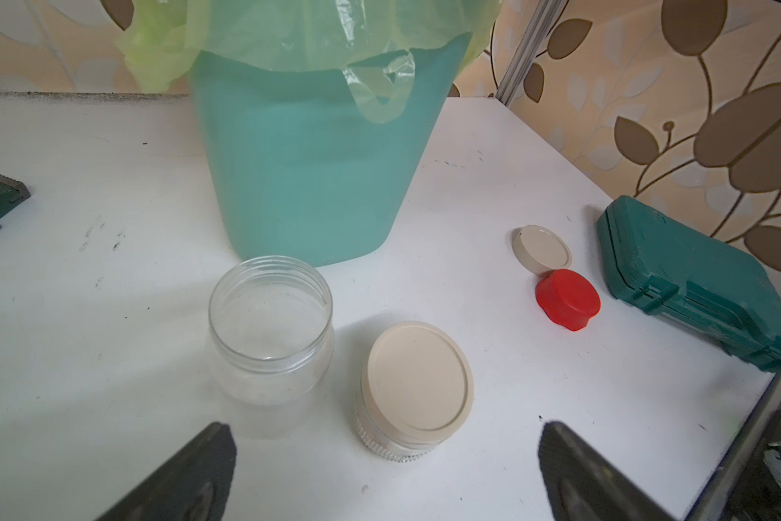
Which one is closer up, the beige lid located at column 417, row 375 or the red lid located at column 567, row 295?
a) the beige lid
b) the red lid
a) the beige lid
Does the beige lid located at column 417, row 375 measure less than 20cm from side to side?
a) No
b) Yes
b) Yes
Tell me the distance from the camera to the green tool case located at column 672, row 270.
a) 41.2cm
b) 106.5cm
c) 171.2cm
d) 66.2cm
a) 41.2cm
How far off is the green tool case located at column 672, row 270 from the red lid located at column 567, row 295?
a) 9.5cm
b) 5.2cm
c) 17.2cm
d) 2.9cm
c) 17.2cm
